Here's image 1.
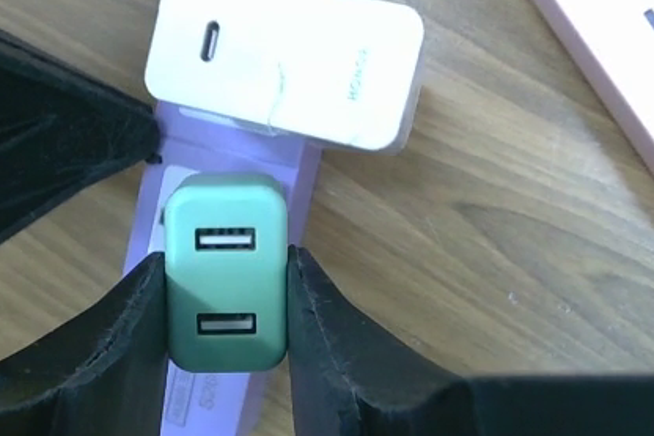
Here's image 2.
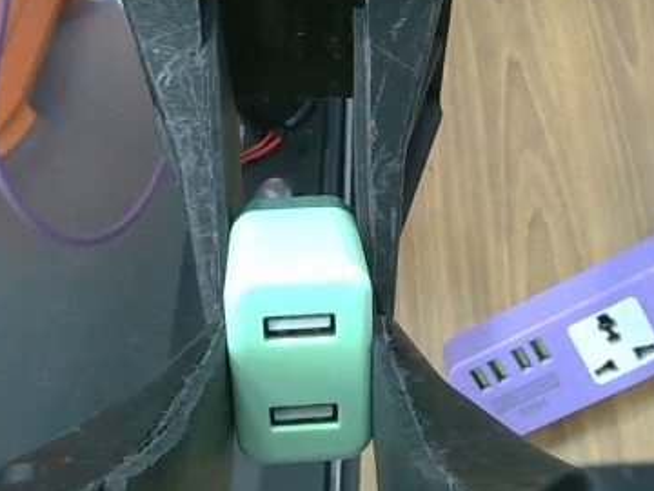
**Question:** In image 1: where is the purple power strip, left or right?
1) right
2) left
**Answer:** 2

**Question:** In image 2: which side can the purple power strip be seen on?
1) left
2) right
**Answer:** 2

